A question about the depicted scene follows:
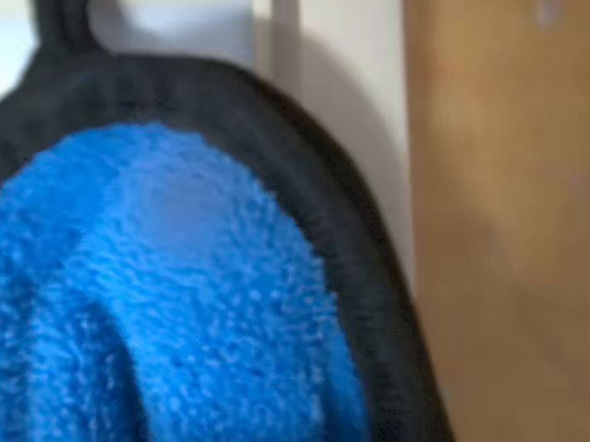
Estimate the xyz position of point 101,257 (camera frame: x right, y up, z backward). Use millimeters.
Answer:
(-25, -4, -69)

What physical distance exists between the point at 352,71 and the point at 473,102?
0.025 m

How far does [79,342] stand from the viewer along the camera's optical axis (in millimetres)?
65

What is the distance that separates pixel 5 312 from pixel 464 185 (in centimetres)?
9.4

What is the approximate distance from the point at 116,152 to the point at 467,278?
7.8 cm

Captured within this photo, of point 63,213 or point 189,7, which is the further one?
point 189,7

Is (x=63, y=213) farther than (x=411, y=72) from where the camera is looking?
No

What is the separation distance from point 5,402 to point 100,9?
8.0 cm

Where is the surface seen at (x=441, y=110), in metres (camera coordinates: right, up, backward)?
(0.028, 0.019, -0.127)

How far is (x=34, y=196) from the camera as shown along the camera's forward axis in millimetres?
70

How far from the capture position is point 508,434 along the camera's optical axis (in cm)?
11.8

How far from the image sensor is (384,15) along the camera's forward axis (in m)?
0.126

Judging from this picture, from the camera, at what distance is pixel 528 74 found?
13.1cm

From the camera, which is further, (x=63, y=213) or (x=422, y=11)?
(x=422, y=11)

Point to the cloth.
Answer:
[110,392]

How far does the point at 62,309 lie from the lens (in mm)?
66

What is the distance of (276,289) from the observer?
0.236ft

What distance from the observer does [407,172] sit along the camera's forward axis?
12.2 cm
